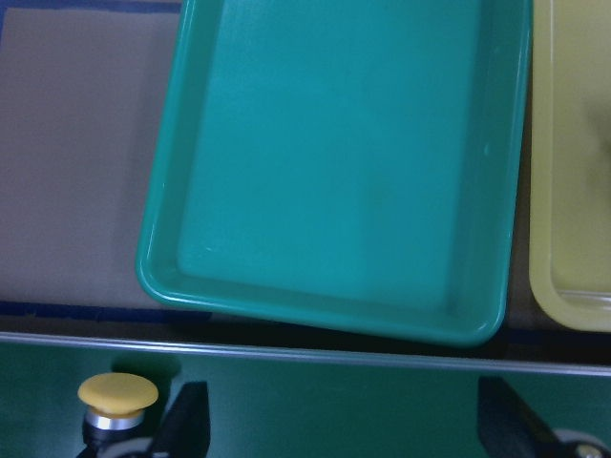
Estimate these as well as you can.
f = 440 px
With the gripper as reference, the yellow button sits to the left.
Looking through the wrist camera, the vertical separation between the gripper's forward line and the yellow button is 1.7 inches down.
The forward offset of the yellow button from the gripper's fingertips along the gripper's pointing direction is 3.2 inches.
